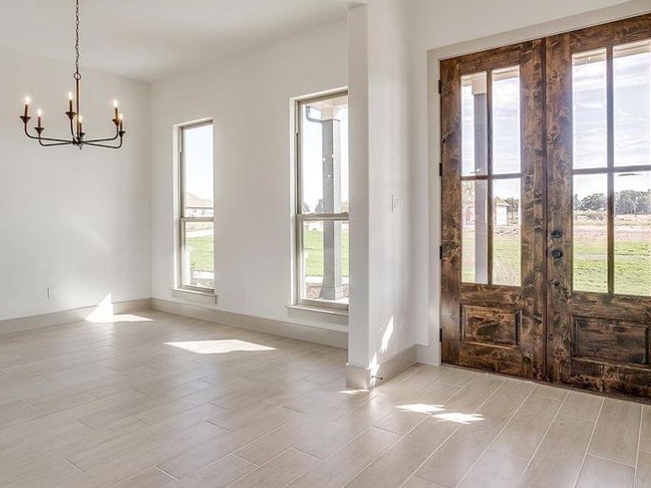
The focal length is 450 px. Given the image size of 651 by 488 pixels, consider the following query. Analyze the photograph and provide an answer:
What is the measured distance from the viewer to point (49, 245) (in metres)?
5.34

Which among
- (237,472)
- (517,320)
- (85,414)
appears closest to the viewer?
(237,472)

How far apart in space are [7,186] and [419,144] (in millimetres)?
4481

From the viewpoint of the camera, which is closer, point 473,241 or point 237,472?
point 237,472

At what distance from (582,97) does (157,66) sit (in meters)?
4.81

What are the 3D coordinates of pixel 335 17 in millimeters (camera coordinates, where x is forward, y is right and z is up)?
(4304, 95, 2195)

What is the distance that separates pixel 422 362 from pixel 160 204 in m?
4.30

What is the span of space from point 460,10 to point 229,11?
2087 millimetres

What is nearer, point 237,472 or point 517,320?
point 237,472

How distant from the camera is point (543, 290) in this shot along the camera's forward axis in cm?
329

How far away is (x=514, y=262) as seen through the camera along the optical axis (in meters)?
3.41

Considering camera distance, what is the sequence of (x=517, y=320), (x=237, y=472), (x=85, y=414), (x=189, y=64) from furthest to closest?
(x=189, y=64) > (x=517, y=320) > (x=85, y=414) > (x=237, y=472)

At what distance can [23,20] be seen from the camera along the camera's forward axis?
166 inches

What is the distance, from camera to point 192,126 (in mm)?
5999

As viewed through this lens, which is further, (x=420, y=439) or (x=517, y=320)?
(x=517, y=320)

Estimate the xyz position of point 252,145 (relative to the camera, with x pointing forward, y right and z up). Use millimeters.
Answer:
(5133, -833, 1126)

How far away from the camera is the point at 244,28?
14.9 feet

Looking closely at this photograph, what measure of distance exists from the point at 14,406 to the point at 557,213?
154 inches

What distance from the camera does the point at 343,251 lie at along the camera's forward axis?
467 centimetres

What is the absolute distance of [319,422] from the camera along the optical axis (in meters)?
2.75

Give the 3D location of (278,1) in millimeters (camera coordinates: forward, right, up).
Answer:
(3972, -421, 2177)

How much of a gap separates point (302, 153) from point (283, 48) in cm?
115

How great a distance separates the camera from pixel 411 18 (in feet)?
12.1
